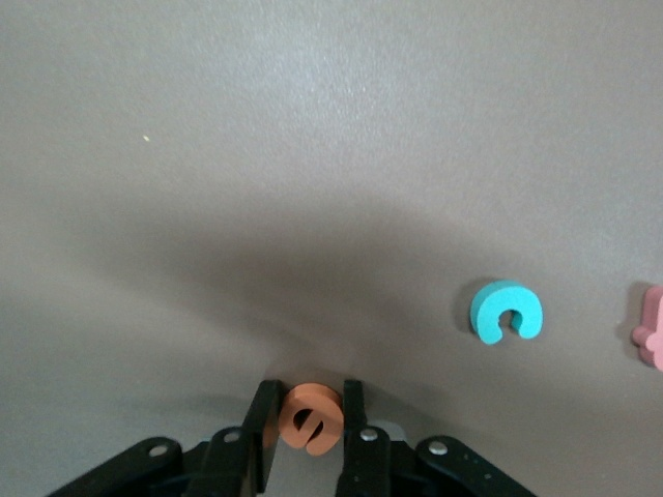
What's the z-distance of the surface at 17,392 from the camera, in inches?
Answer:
It's about 6 in away.
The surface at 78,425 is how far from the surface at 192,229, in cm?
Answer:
approx 9 cm
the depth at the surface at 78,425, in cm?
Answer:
The depth is 16 cm.
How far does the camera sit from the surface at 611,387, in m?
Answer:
The depth is 0.16 m.
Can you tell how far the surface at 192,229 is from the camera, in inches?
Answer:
Close to 6 in.
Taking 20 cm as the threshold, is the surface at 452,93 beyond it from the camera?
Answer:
no
